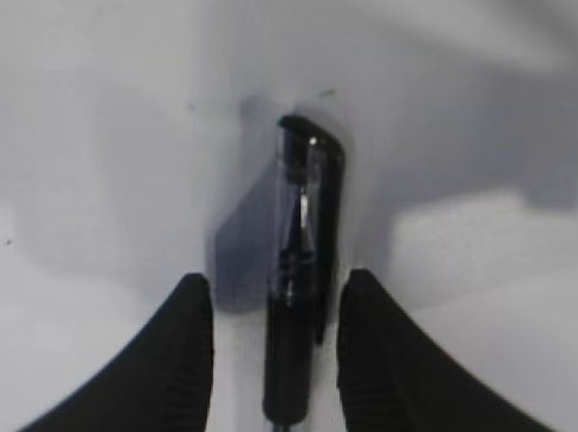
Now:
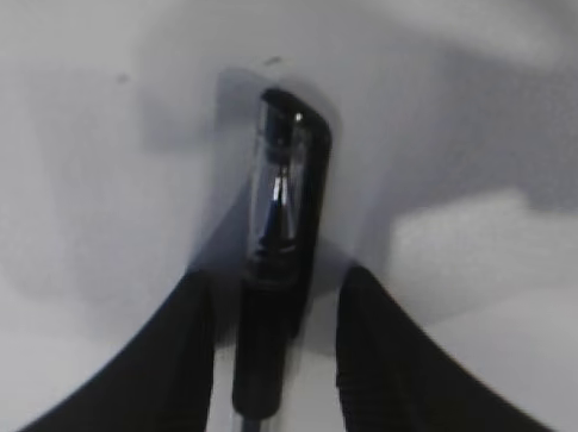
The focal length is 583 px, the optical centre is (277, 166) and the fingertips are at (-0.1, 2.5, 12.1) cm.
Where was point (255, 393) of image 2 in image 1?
[283, 400]
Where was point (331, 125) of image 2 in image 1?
[344, 145]
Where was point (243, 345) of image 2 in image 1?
[271, 353]
